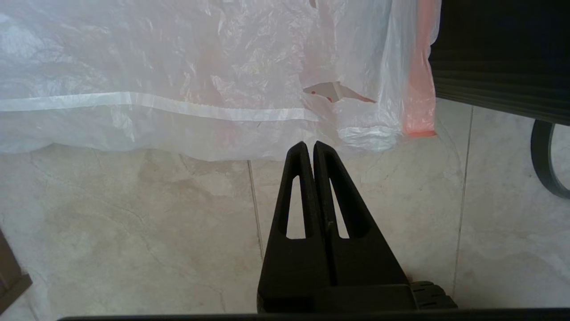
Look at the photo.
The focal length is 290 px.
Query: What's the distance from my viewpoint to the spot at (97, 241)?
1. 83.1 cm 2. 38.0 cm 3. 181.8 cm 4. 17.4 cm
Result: 2
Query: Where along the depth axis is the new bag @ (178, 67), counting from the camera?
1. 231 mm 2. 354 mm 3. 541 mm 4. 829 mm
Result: 1
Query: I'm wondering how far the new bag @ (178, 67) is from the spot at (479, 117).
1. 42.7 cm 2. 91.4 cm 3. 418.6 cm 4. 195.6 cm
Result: 1
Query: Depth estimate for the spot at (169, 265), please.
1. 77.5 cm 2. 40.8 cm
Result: 2
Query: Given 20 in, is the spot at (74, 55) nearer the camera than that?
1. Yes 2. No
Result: 1
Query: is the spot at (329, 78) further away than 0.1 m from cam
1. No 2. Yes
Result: 2
